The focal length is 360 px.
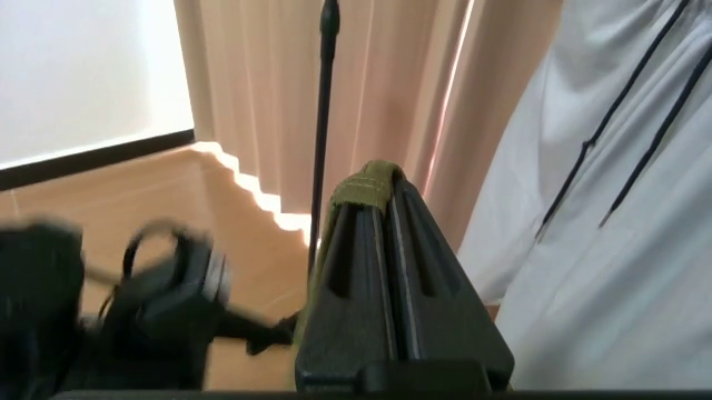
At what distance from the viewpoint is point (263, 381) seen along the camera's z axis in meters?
0.88

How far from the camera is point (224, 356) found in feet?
3.12

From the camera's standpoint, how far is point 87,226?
1244 mm

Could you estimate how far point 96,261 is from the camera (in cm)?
113.1
